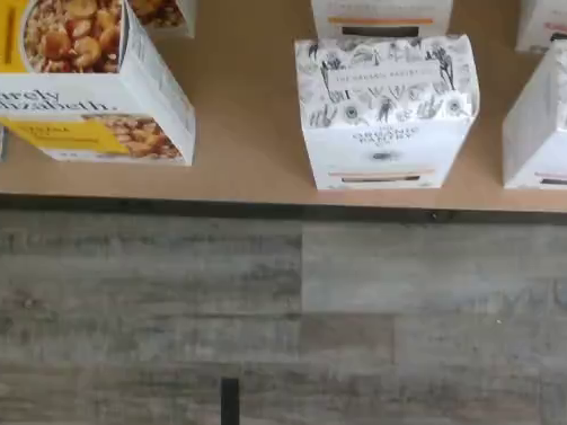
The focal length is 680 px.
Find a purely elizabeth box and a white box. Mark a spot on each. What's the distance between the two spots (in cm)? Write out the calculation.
Purely elizabeth box: pixel (87, 85), depth ≈ 47.0 cm
White box: pixel (386, 112), depth ≈ 47.0 cm
Difference across the image ≈ 20.6 cm
Depth difference = 47.0 − 47.0 = 0.0 cm
Straight-line distance = √(difference across the image² + depth difference²) = √(20.6² + 0.0²) = 20.6 cm
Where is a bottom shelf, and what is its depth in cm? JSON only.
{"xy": [242, 179], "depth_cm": 65.3}
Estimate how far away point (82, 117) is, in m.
0.528
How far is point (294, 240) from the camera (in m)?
0.721
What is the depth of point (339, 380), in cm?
70.0
